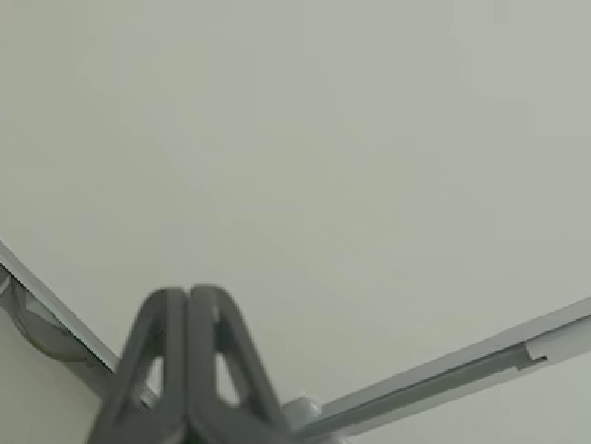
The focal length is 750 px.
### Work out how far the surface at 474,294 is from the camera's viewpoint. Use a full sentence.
Seen from the camera, the surface at 474,294 lies at a depth of 32.8 inches.

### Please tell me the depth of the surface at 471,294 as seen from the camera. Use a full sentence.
The photo places the surface at 471,294 at a depth of 32.8 inches.

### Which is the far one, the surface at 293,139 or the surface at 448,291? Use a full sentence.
Looking at the surface at 293,139 and the surface at 448,291, the one further back is the surface at 448,291.

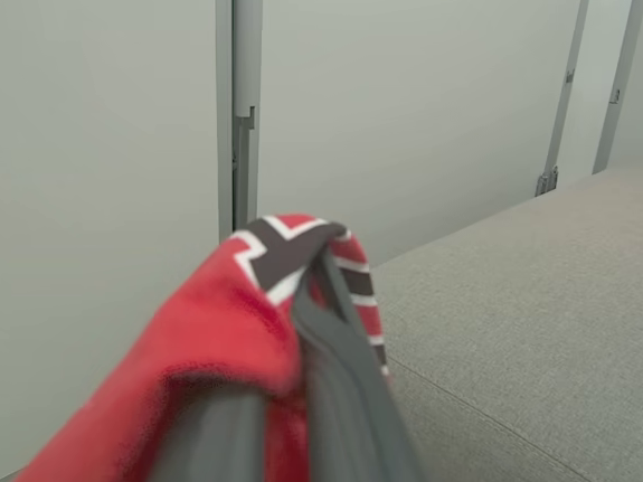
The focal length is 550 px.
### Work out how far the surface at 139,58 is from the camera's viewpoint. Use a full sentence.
Seen from the camera, the surface at 139,58 lies at a depth of 24.7 inches.

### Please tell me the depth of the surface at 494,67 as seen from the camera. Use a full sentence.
The photo places the surface at 494,67 at a depth of 46.7 inches.

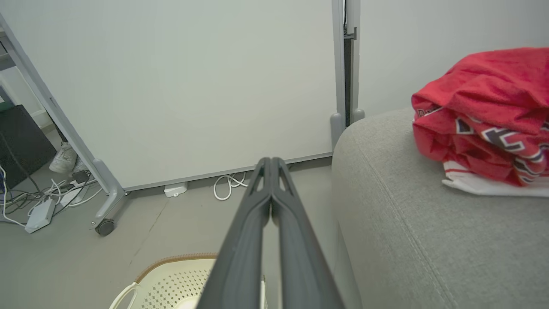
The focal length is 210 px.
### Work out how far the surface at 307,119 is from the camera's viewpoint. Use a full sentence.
Seen from the camera, the surface at 307,119 lies at a depth of 29.7 inches.

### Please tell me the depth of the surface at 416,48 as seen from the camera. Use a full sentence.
The photo places the surface at 416,48 at a depth of 24.8 inches.

